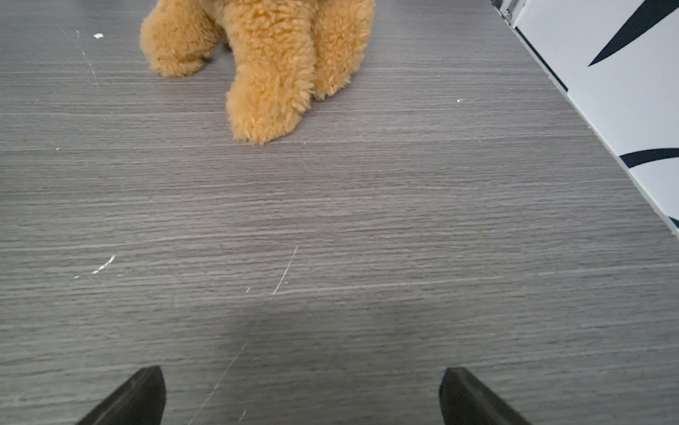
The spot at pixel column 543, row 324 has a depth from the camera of 16.1 centimeters.
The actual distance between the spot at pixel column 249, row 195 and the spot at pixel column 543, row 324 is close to 16.9 centimeters.
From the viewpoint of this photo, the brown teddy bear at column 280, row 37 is 17.2 centimeters away.
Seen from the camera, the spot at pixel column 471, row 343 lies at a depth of 14.8 centimeters.
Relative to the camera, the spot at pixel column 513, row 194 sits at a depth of 20.7 centimeters.
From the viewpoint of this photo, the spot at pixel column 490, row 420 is 7.6 centimeters away.
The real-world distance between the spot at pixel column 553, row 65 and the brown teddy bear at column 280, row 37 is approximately 36.9 centimeters.
